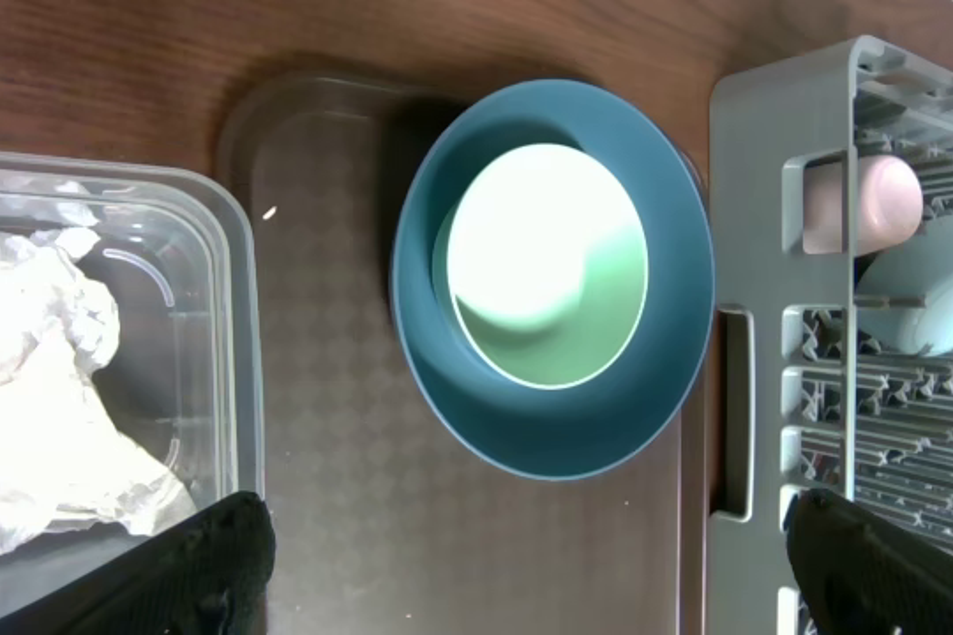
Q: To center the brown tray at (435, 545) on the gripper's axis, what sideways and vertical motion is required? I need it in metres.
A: left 0.049 metres; down 0.172 metres
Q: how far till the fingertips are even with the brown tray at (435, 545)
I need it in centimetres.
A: 15.0 centimetres
